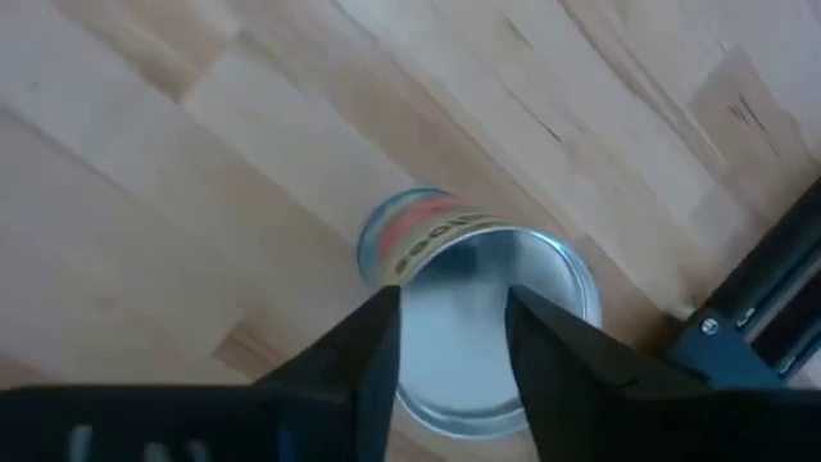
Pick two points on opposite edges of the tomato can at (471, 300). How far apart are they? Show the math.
Physical span ≈ 6.5 cm
Opposite edges: (421, 423), (505, 220)
Apparent span = sqrt((505 - 421)^2 + (423 - 220)^2) = 220 px
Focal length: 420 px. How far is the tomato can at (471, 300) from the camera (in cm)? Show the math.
Distance = focal length * physical span / apparent span = 420 * 6.5 / 220 = 12.4 cm
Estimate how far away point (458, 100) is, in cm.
20.8
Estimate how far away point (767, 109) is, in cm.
24.8
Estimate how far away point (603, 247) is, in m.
0.243
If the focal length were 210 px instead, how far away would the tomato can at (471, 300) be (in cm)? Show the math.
Distance = focal length * physical span / apparent span = 210 * 6.5 / 220 = 6.2 cm
